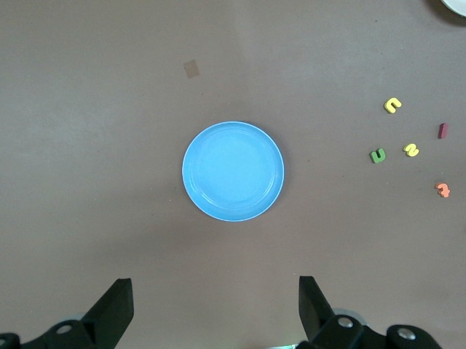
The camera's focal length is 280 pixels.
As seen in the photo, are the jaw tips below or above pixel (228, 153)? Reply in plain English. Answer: In the photo, the jaw tips are below pixel (228, 153).
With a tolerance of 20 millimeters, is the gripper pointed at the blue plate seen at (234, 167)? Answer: No
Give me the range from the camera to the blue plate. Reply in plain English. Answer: The distance between the lens and the blue plate is 565 millimeters.
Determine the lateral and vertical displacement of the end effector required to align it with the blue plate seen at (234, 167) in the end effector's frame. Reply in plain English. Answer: The sideways and vertical offset from the gripper's axis to the blue plate seen at (234, 167) is 7 millimeters right and 47 millimeters up.
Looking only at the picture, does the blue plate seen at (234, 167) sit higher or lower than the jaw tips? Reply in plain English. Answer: In the picture, the blue plate seen at (234, 167) appears higher than the jaw tips.
